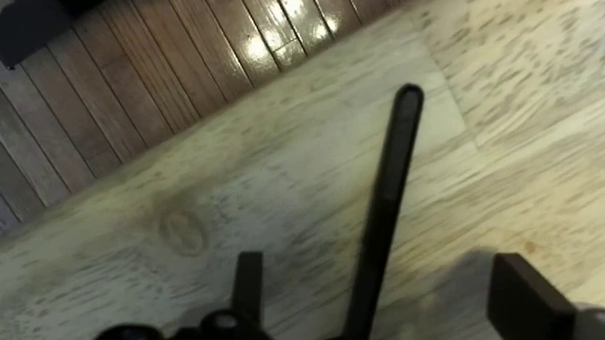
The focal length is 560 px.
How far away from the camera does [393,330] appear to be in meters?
0.174

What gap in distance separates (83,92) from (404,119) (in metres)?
1.003

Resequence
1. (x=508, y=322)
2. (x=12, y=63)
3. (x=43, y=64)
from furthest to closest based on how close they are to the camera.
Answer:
(x=43, y=64) → (x=12, y=63) → (x=508, y=322)

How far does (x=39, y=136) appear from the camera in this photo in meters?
1.056

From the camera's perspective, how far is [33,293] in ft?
0.524

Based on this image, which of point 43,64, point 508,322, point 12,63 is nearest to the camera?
point 508,322

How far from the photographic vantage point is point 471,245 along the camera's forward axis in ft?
0.564

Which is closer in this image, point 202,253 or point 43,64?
point 202,253

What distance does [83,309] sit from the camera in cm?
16.2

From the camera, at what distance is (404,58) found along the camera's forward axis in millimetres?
161

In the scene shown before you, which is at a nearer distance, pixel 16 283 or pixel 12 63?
pixel 16 283

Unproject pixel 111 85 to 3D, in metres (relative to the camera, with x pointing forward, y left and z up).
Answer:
(1.056, 0.363, 0.160)

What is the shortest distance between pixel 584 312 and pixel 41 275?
144 mm

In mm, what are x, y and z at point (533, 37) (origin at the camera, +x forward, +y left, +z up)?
(163, -64, 37)

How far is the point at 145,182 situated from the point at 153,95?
0.950 meters

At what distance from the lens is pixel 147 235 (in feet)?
0.529

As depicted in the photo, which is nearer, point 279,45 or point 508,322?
point 508,322

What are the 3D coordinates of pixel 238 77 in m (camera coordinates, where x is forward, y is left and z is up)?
(1.082, 0.124, 0.176)

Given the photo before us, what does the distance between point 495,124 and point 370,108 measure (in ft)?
0.121

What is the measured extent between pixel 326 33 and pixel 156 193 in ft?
3.191

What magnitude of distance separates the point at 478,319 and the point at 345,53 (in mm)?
93

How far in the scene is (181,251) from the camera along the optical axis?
163 mm

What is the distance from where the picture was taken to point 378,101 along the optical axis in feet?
0.532
